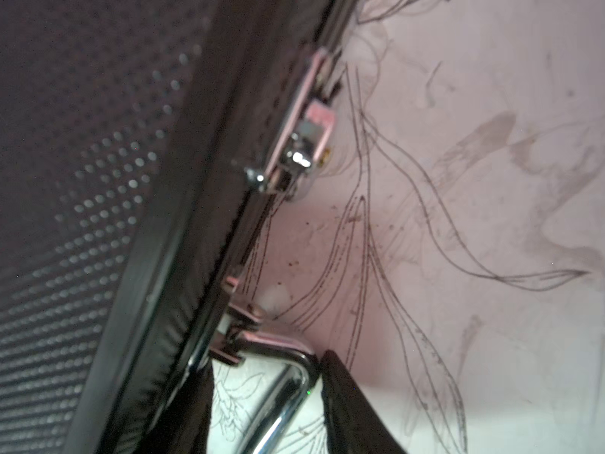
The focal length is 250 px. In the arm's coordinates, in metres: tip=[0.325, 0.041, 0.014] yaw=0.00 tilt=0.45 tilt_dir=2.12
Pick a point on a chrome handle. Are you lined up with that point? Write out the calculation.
Chrome handle: at (284, 393)
Where the gripper would land: (273, 356)
Offset right in the picture ≈ 0.005 m
Offset up in the picture ≈ -0.013 m
Picture right, in the arm's axes = (cos(yaw), sin(yaw)) = (cos(0.00), sin(0.00)) = (1.000, 0.000)
Picture up, in the arm's axes = (-sin(yaw), cos(yaw)) = (0.000, 1.000)
Move = offset right × picture right + offset up × picture up = 0.005 × (1.000, 0.000) + (-0.013) × (0.000, 1.000) = (0.005, -0.013) m
Goal = tip + move = (0.325, 0.041) + (0.005, -0.013) = (0.330, 0.028) m
Distance to move = √(0.005² + (-0.013)²) = 0.014 m
Lined up (within 0.02 m)? 0.014 < 0.02, so yes
